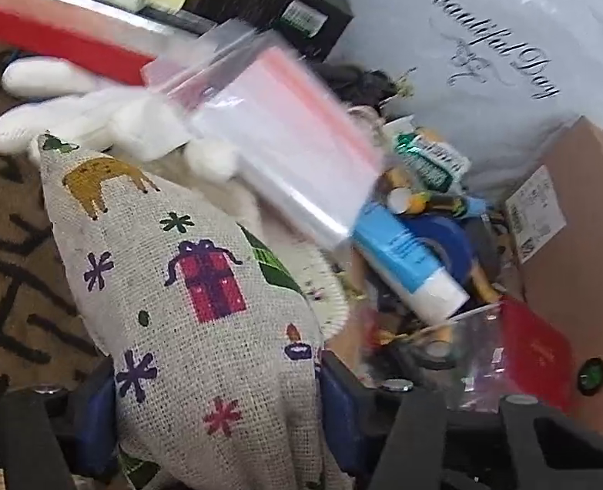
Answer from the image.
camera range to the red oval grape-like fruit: Not in the image.
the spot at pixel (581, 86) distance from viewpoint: 45.8 centimeters.
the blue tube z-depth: 32.0 centimeters.
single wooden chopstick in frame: No.
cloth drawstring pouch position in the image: (199, 305)
